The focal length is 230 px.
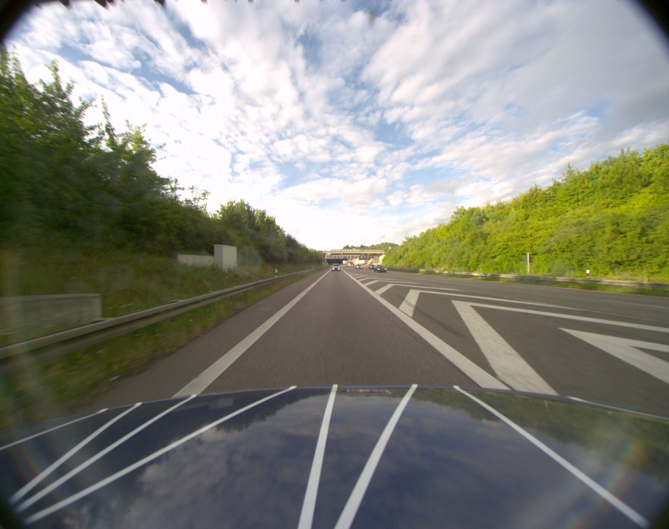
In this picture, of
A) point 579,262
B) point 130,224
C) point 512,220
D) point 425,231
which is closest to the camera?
point 130,224

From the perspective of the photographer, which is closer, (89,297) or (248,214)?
(89,297)

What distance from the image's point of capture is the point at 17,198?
736cm

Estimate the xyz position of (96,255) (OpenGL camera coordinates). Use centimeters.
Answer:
(-989, 50, -973)

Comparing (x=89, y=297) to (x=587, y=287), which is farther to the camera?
(x=587, y=287)

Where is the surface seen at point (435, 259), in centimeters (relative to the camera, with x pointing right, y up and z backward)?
(2058, 147, -4855)

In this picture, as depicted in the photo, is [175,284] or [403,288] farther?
[403,288]

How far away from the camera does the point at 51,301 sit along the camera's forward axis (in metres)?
5.52

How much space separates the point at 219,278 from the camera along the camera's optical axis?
14651mm

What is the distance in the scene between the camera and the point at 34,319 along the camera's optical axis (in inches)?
170

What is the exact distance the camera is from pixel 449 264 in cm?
4170

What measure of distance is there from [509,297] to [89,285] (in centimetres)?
1644

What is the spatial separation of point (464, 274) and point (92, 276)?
33867 mm

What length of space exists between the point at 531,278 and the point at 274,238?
37844 mm

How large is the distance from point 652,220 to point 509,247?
35.0ft

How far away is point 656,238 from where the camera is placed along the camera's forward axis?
1738 cm

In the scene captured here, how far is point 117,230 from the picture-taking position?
37.5 feet

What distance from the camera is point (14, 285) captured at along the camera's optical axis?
18.3ft

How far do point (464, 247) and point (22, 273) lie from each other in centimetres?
4526

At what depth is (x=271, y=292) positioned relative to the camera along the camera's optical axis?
13.6 m

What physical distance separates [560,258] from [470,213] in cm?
2712

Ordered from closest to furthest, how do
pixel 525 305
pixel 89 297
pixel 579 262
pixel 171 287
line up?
pixel 89 297 → pixel 525 305 → pixel 171 287 → pixel 579 262

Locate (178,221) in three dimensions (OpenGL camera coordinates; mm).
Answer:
(-8857, 2583, -13227)
